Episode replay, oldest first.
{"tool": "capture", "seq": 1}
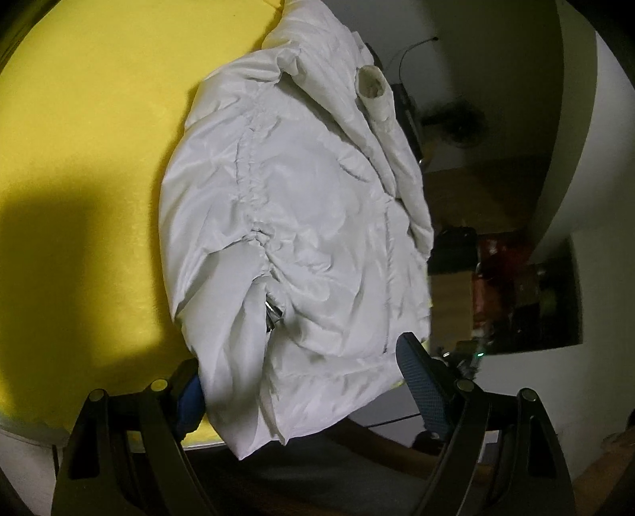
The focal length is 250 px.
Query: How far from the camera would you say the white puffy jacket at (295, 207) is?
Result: 6.8 in
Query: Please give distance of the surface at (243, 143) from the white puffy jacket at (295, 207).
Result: 2.3 in
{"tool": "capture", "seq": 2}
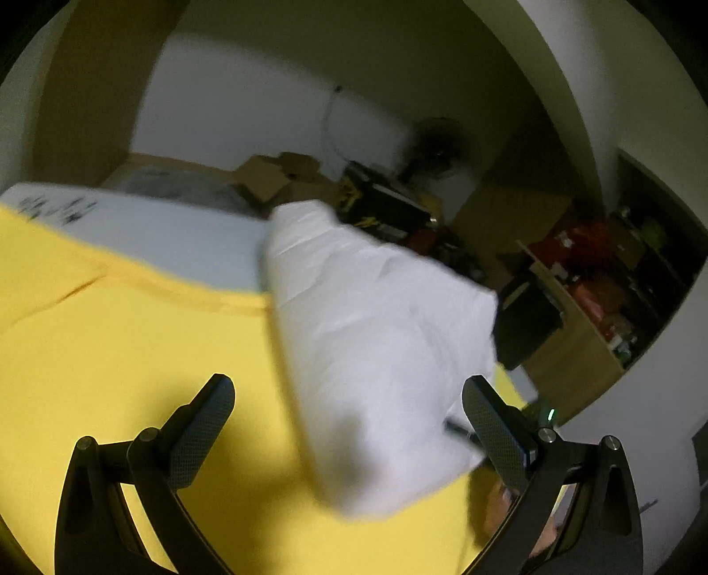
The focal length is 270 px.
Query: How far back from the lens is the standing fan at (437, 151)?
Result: 59.2 in
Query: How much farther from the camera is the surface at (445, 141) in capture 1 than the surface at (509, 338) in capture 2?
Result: 56.2 in
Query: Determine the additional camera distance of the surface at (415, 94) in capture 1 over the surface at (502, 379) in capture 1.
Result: 17.5 in
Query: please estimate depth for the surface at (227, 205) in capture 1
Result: 4.7 in
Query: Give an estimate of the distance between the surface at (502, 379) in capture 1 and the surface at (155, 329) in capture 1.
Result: 76.1 in
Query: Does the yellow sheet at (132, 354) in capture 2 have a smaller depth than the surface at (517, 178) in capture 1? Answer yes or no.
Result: yes
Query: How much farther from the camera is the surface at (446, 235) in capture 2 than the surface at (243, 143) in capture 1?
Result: 79.5 in
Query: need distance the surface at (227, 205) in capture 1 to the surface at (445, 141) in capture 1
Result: 103.8 in
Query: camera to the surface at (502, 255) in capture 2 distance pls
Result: 77.9 in
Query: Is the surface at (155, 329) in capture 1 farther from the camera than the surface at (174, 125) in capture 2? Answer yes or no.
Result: no
